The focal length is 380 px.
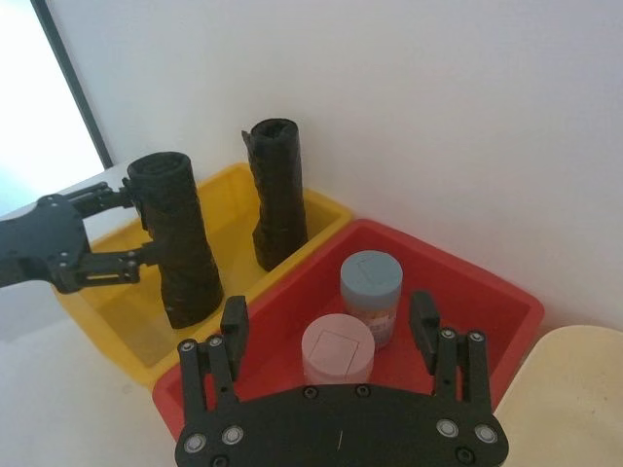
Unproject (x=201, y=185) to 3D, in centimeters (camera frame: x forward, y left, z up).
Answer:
(45.2, 13.1, 5.7)

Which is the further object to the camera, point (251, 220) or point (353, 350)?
point (251, 220)

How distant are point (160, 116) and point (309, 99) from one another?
1.019ft

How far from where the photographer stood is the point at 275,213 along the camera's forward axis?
365 mm

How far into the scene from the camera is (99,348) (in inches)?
10.91

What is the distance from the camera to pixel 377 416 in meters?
0.106

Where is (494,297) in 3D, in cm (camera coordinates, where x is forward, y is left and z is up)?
(30.9, -14.7, -5.2)

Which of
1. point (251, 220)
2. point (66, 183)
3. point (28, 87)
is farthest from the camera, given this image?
point (66, 183)

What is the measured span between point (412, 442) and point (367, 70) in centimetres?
27.4

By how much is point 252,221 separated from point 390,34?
0.293 meters

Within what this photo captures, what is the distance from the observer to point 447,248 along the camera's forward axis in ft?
1.120

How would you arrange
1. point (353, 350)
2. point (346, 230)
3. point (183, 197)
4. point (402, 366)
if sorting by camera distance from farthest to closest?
point (346, 230) → point (402, 366) → point (183, 197) → point (353, 350)

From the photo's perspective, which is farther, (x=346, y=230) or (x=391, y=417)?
(x=346, y=230)

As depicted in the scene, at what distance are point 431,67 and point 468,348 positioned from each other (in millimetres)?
202

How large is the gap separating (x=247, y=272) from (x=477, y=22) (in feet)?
1.038

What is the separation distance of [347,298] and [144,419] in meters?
0.195

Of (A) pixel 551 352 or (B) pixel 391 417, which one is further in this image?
(A) pixel 551 352

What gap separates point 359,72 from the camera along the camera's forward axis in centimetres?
30.7

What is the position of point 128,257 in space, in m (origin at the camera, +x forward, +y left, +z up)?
(0.278, 0.135, -0.017)

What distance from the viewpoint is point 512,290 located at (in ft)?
0.991

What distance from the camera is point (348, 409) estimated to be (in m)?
0.108

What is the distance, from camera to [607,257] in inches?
9.86

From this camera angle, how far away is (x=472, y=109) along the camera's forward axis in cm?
26.1
